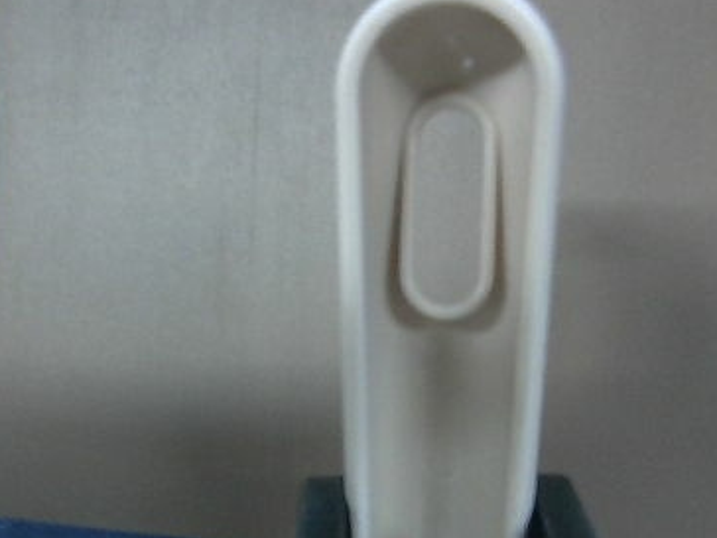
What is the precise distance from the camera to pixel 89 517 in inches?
9.05

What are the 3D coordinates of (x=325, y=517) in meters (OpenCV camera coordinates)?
(-0.005, 0.037, 0.134)

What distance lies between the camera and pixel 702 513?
201 millimetres

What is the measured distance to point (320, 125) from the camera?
0.744ft

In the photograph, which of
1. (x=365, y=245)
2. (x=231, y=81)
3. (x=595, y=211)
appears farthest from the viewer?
(x=231, y=81)

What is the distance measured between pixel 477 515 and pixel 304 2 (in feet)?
0.446

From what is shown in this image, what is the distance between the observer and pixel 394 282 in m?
0.159

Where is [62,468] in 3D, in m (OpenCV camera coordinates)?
(-0.076, 0.051, 0.233)

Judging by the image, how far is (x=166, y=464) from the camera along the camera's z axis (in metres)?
0.227

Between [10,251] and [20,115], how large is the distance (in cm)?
3.6

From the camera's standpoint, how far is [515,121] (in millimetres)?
156

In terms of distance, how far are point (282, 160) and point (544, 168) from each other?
0.094m

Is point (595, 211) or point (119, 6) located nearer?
point (595, 211)

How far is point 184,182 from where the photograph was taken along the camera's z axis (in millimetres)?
233

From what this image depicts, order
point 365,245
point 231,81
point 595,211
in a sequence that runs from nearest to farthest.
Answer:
point 365,245, point 595,211, point 231,81

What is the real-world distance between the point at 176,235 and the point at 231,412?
0.047 m

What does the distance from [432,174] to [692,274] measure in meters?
0.064

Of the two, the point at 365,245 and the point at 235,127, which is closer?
the point at 365,245

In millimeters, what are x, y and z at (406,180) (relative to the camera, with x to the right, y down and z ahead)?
(9, -16, 162)

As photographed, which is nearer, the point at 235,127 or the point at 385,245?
the point at 385,245

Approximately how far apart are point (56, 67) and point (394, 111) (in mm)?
124

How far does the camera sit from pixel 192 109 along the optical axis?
234mm

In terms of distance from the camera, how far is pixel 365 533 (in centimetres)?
14.2
